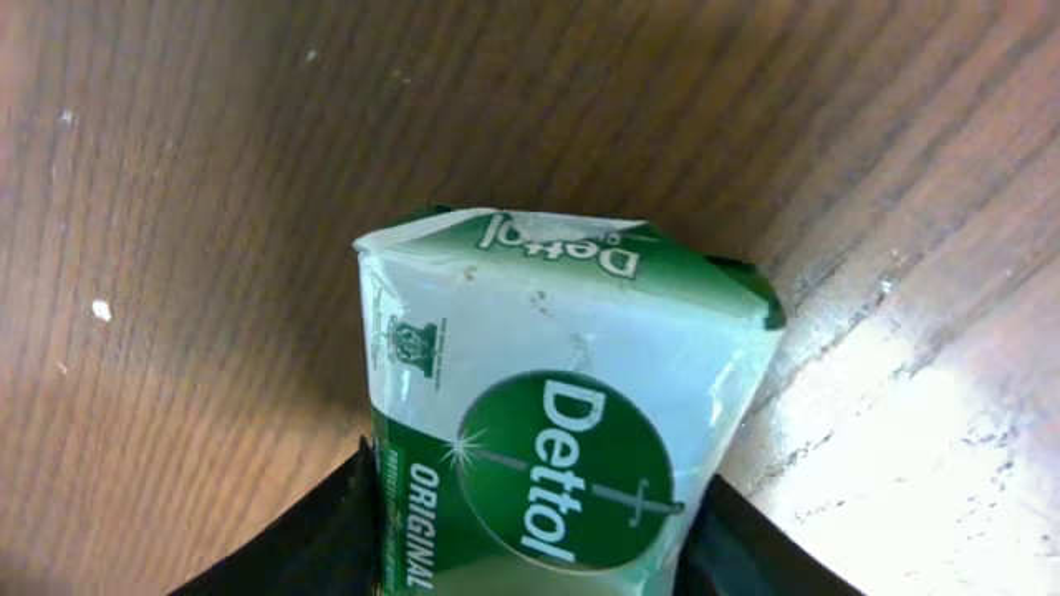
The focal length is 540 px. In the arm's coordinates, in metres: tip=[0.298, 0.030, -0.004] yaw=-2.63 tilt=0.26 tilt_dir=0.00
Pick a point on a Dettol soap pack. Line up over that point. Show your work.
Dettol soap pack: pixel (547, 447)
Where the gripper would land: (523, 492)
Offset right in the picture ≈ 0.008 m
Offset up in the picture ≈ 0.022 m
Picture right, in the arm's axes = (cos(yaw), sin(yaw)) = (cos(-2.63), sin(-2.63)) = (-0.872, -0.490)
Picture up, in the arm's axes = (-sin(yaw), cos(yaw)) = (0.490, -0.872)
Move = offset right * picture right + offset up * picture up = 0.008 * (-0.872, -0.490) + 0.022 * (0.490, -0.872) = (0.004, -0.023) m
New position = tip + move = (0.298, 0.030) + (0.004, -0.023) = (0.302, 0.007) m
Length of the move = sqrt(0.004^2 + (-0.023)^2) = 0.023 m
Lined up before moving (within 0.02 m)? 0.023 >= 0.02, so no
